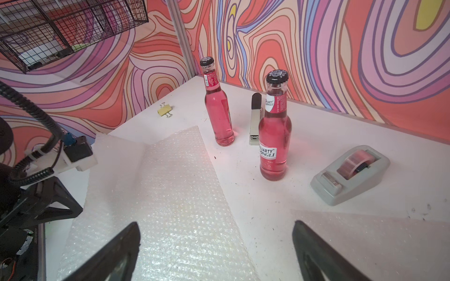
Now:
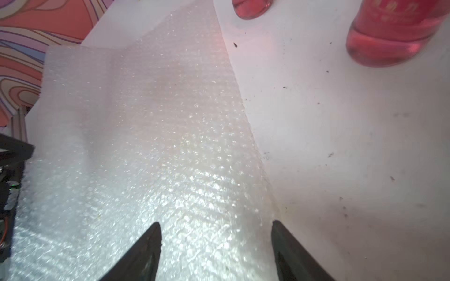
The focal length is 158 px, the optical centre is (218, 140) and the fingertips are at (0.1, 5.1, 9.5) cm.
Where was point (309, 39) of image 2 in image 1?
[247, 162]
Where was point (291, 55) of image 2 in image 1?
[240, 168]
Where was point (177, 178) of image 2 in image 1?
[183, 225]
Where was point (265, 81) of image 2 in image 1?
[228, 178]
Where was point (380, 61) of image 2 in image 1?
[270, 178]
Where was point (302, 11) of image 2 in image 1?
[246, 149]
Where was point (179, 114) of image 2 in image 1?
[183, 186]
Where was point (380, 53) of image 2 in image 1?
[269, 176]
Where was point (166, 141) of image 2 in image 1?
[175, 202]
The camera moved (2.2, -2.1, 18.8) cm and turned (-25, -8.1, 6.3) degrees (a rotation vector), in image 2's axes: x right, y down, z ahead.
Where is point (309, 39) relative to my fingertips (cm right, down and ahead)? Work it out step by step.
In image 1: (247, 162)
Lens distortion: small, but non-square pixels can throw off triangulation
Depth by eye ~ 17.9 cm
Right of the camera ~ 10.4 cm
Down from the camera ~ -10.7 cm
From the fingertips = (right, down, depth) - fingertips = (10.4, -10.7, 17.9) - (0.1, 5.1, 9.5) = (10.3, -15.8, 8.4) cm
Between the fingers? no
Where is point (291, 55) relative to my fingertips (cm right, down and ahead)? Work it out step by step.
In image 1: (240, 168)
Lens distortion: small, but non-square pixels can throw off triangulation
Depth by eye ~ 18.1 cm
Right of the camera ~ 8.4 cm
Down from the camera ~ -9.1 cm
From the fingertips = (right, down, depth) - fingertips = (8.4, -9.1, 18.1) - (0.1, 5.1, 9.5) = (8.3, -14.2, 8.6) cm
Between the fingers? no
